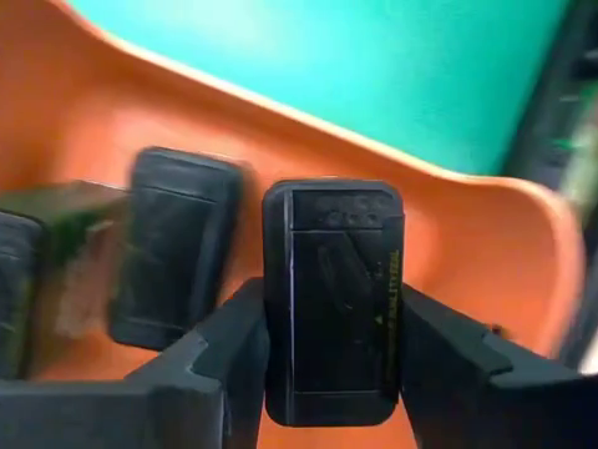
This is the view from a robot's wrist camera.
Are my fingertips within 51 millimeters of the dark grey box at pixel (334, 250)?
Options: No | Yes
Yes
